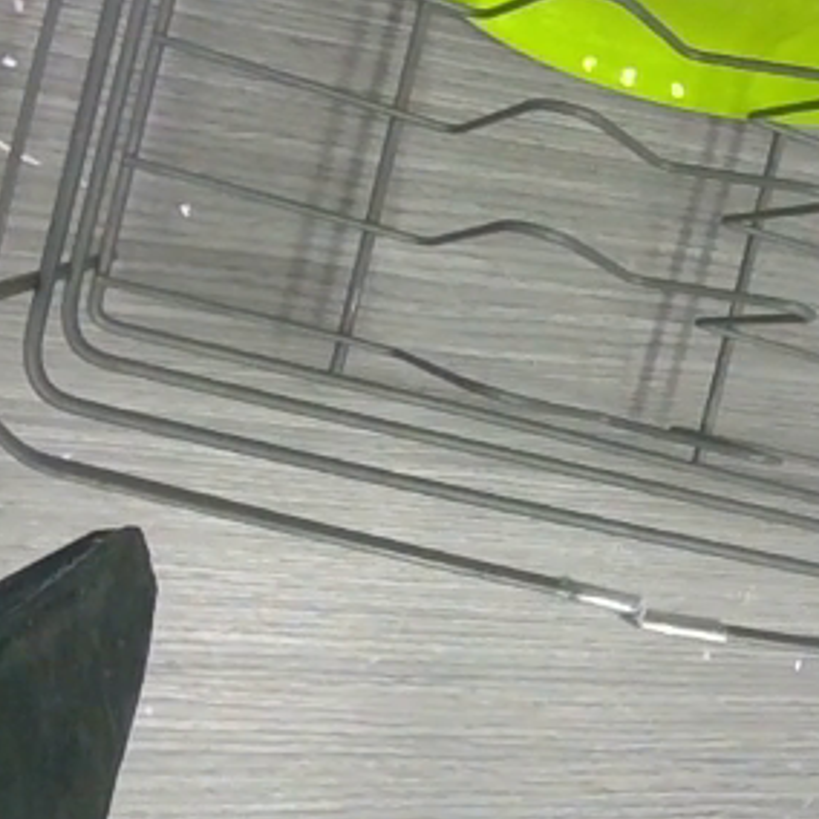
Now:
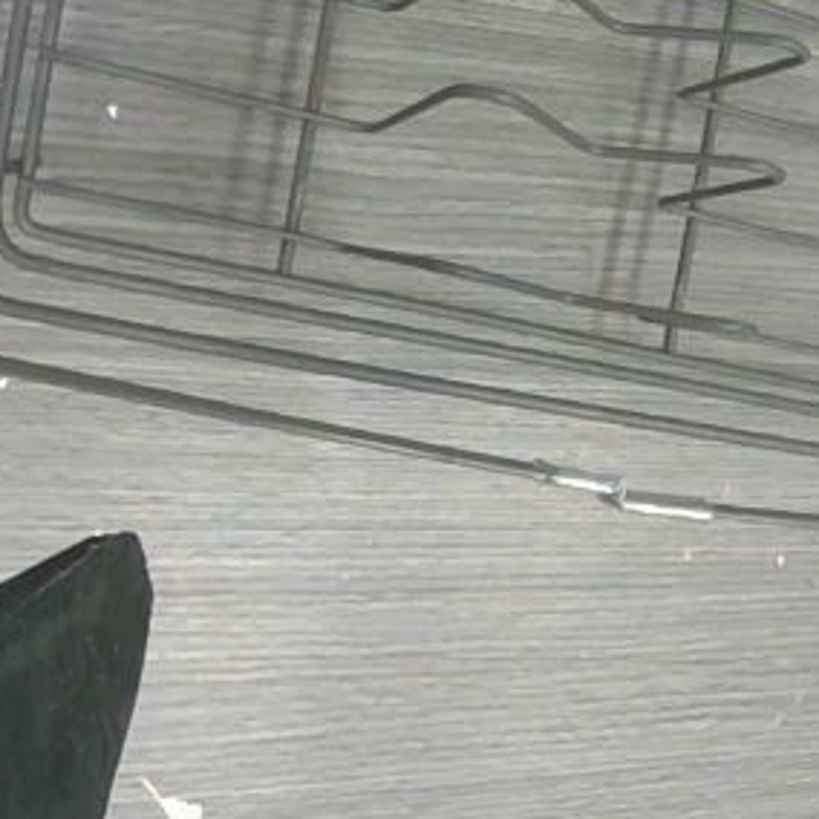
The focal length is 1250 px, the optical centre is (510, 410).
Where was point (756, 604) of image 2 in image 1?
[771, 706]
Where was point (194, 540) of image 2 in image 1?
[233, 617]
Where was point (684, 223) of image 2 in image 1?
[720, 341]
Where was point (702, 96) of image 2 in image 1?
[743, 223]
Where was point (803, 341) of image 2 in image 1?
out of view
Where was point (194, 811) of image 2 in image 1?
out of view
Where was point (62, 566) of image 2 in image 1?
on the gripper
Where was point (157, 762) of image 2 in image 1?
out of view
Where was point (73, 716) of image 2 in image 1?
on the gripper
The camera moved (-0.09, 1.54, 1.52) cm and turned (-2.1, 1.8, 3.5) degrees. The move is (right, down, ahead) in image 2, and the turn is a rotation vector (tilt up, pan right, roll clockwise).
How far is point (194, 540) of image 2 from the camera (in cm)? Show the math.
Same point in image 1: (233, 617)
Lens distortion: small
With the camera's turn undone = (233, 617) rotated by (2.1, -1.8, -3.5) degrees = (205, 589)
Shift in y = 589 - 540 = 49 px
Pixels from centre = 589 - 410 = 179 px
Depth = (focal length * move down - pixels from centre * move ahead) / shift = (1250 * 1.54 - 179 * 1.52) / 49 = (1925 - 272.08) / 49 = 1652.92 / 49 = 33.7 cm
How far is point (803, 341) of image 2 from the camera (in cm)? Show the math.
Same point in image 1: out of view, so can't triangulate
Depth ≈ 39.2 cm
